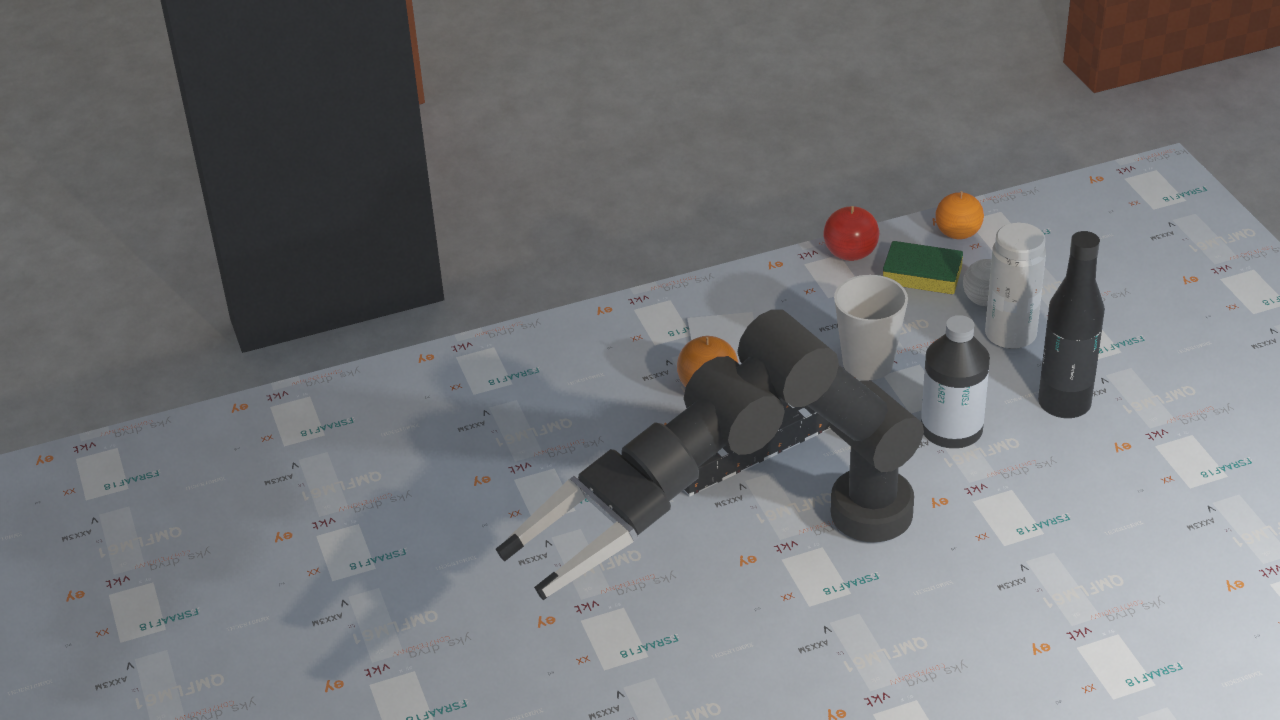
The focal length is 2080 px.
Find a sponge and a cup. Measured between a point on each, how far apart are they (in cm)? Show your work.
Sponge: at (923, 267), depth ≈ 251.1 cm
Cup: at (869, 324), depth ≈ 233.0 cm
Difference in the image plane ≈ 11.2 cm
Depth difference = 251.1 - 233.0 = 18.1 cm
Distance = √(difference in the image plane² + depth difference²) = √(11.2² + 18.1²) = 21.3 cm
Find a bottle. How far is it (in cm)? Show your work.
Position in the image: (1073, 334)
Opposite edges: (1047, 321), (1101, 327)
Size in pixels = √((1101 - 1047)² + (327 - 321)²) = 54 px
Actual size ≈ 5.9 cm
Distance from the camera = focal length · actual size / size in pixels = 2080 · 5.9 / 54 = 227.3 cm
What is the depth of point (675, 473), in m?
1.95
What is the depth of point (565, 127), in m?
4.15
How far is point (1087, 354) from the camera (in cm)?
227.8
